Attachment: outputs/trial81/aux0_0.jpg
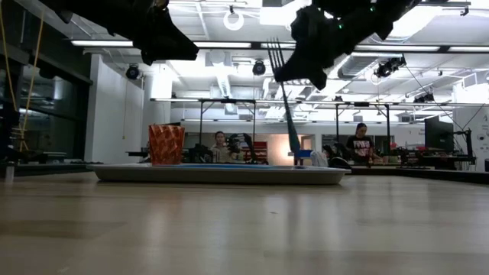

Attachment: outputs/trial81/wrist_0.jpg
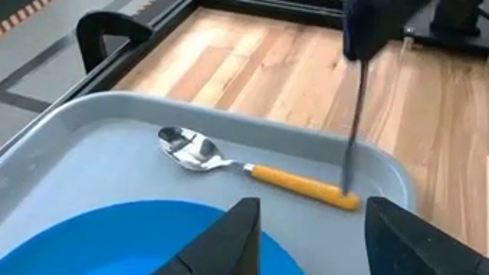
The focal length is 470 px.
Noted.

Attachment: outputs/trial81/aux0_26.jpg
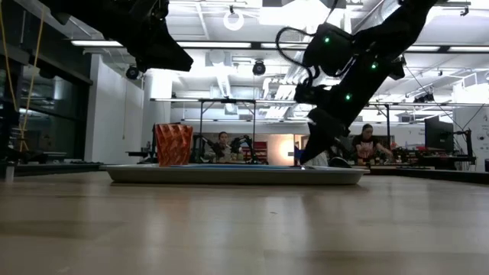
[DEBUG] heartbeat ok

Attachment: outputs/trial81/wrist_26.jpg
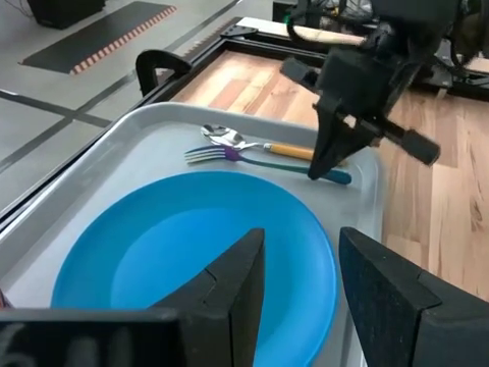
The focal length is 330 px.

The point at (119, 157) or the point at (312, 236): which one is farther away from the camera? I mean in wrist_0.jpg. The farther one is the point at (119, 157).
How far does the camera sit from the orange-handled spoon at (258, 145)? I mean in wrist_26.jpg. Close to 44.7 centimetres.
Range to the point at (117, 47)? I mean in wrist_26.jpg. I'd say 279.7 centimetres.
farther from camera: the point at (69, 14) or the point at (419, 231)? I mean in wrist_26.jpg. The point at (69, 14) is further.
